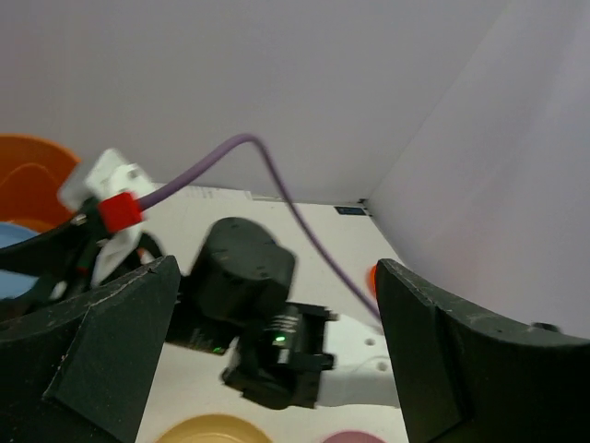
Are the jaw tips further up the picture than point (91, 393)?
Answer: yes
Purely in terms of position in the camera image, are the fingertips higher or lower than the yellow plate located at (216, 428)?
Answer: higher
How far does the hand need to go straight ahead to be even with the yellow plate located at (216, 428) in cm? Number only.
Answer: 0.8
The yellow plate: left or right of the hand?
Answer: left
